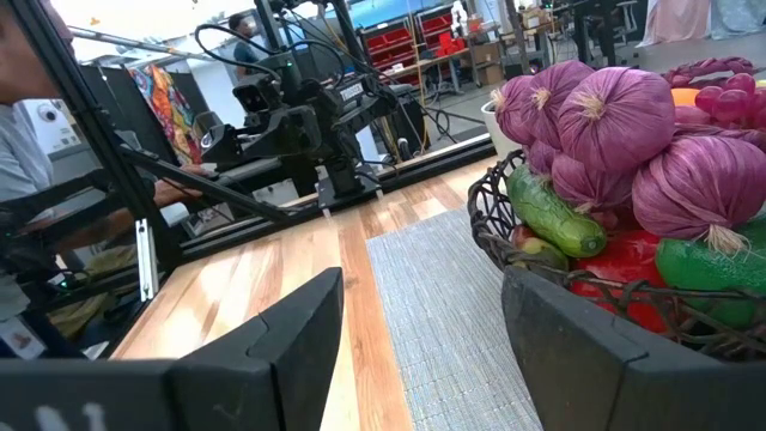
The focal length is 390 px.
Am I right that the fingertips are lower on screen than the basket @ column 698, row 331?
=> no
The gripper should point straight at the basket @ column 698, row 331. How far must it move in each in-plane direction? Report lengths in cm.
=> 14.4 to the right, 6.2 down
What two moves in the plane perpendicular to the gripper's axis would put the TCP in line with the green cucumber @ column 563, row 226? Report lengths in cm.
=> 10.7 to the right, 3.9 down
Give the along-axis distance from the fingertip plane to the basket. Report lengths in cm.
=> 6.1
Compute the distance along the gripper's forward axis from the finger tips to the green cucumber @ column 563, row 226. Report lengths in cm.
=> 14.0
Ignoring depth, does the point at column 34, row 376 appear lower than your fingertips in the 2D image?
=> yes
